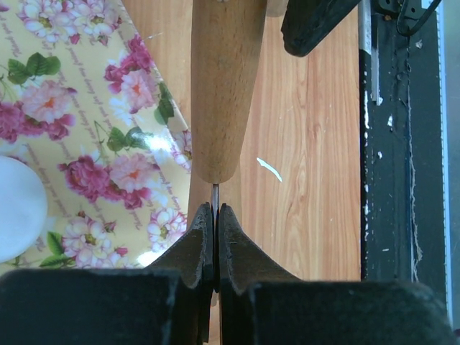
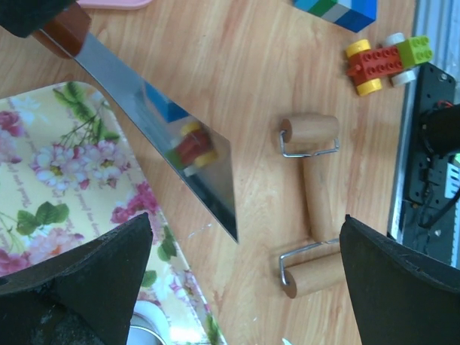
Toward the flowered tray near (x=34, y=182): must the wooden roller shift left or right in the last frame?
left

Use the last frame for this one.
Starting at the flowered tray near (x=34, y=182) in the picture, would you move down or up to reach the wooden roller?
down

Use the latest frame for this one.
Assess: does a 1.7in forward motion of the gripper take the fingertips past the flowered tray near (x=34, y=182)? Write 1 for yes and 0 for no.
0

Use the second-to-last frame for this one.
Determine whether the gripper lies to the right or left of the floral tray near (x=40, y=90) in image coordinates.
right

